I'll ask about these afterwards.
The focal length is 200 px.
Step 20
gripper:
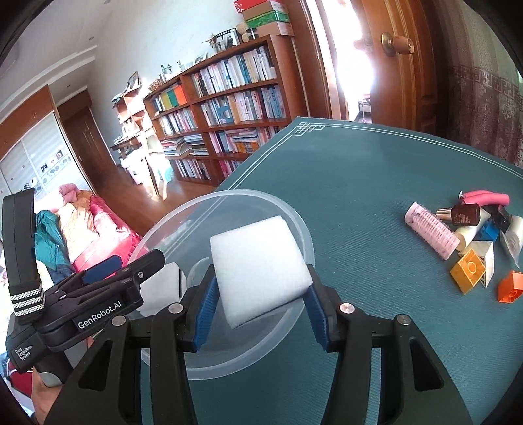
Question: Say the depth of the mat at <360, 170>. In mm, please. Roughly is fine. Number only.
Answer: 275

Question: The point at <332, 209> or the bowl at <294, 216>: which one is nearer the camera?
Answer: bowl at <294, 216>

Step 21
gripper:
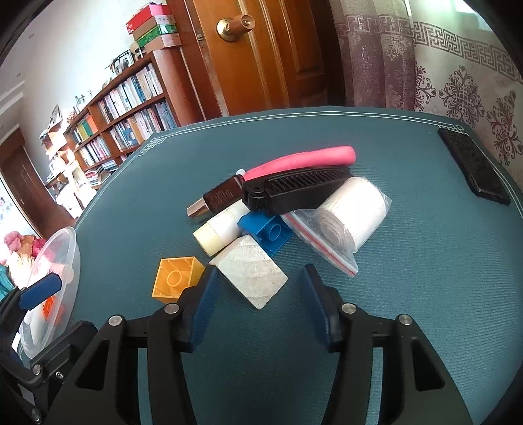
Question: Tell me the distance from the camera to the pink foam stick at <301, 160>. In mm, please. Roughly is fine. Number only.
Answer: 162

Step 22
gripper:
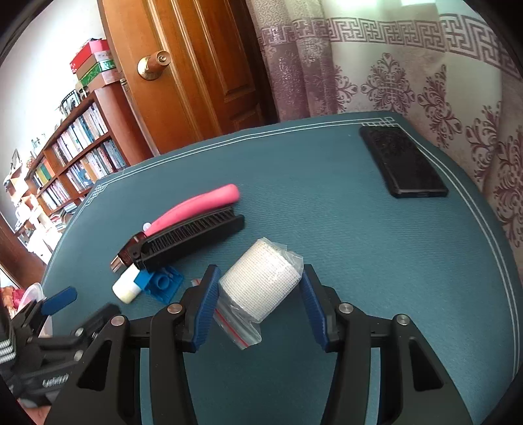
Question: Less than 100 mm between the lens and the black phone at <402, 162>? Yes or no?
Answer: no

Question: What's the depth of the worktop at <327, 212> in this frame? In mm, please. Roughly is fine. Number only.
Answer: 177

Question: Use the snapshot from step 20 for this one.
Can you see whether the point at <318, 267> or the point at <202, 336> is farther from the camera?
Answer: point at <318, 267>

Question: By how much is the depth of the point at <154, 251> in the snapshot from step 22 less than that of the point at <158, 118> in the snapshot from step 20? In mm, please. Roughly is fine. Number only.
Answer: 1601

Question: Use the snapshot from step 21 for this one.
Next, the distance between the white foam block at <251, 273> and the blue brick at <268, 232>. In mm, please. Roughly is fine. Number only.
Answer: 28

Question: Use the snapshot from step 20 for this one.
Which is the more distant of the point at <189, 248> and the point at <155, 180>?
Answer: point at <155, 180>

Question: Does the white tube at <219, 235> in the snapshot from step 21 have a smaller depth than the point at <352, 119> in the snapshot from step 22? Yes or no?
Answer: yes

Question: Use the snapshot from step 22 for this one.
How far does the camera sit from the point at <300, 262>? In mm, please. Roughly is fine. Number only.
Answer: 110

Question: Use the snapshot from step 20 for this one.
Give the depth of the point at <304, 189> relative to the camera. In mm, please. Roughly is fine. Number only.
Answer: 279

